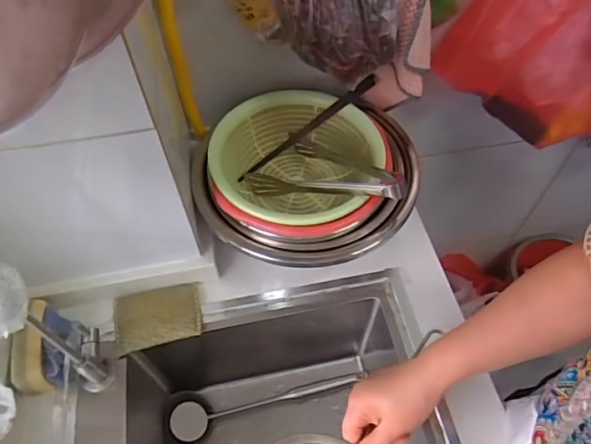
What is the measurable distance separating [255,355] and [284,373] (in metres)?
0.074

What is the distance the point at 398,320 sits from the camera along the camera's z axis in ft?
2.115

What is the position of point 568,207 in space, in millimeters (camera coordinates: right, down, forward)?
(748, -40, 1276)

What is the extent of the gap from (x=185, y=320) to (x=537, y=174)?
3.087 ft

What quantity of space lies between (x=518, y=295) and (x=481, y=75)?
415mm

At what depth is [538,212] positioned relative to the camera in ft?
4.228

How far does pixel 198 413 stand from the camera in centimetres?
74.7

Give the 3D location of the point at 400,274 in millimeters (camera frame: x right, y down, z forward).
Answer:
(151, 76, 673)

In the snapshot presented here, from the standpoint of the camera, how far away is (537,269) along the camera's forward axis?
468mm

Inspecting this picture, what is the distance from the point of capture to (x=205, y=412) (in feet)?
2.474

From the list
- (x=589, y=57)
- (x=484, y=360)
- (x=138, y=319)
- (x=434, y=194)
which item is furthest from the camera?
(x=434, y=194)

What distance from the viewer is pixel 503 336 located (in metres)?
0.455

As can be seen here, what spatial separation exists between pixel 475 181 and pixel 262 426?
2.455ft

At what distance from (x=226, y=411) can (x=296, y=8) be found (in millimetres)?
617

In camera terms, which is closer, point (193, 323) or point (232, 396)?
point (193, 323)

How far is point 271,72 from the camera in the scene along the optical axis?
2.526 ft

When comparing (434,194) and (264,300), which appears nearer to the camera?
(264,300)

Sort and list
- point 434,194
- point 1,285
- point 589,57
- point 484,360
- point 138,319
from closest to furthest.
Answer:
point 1,285, point 484,360, point 138,319, point 589,57, point 434,194

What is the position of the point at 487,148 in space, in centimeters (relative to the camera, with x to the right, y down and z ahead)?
(41.1, -15.7, 100.1)

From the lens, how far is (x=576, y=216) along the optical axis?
1.312m

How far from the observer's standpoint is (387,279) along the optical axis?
670 millimetres

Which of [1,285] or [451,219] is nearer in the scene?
[1,285]

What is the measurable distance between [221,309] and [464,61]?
517mm
